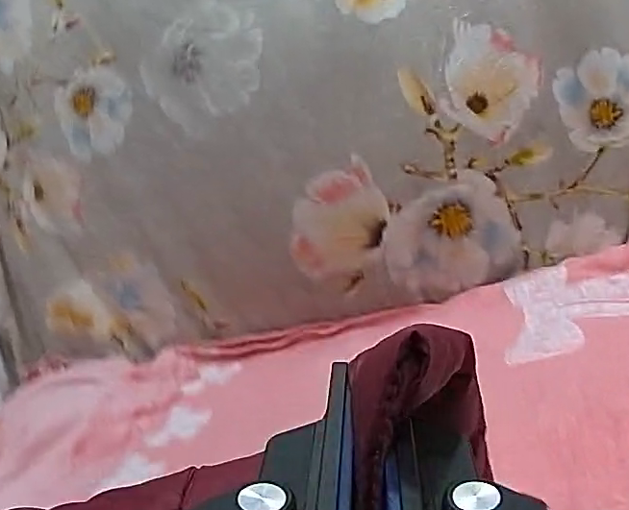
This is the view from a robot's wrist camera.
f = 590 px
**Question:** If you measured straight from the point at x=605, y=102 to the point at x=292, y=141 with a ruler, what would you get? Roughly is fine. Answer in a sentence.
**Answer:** It's about 484 mm.

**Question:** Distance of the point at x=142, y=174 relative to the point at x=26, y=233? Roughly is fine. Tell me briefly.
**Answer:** Straight line: 300 mm.

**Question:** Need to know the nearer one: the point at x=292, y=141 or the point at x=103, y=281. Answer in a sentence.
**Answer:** It's the point at x=292, y=141.

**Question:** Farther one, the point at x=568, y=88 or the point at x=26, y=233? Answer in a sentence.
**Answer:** The point at x=26, y=233 is the farther one.

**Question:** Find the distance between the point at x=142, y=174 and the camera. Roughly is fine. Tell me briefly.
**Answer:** Around 971 mm.

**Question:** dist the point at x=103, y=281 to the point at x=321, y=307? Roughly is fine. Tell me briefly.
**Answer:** About 421 mm apart.

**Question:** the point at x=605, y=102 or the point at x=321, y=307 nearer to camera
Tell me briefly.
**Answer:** Looks like the point at x=605, y=102.

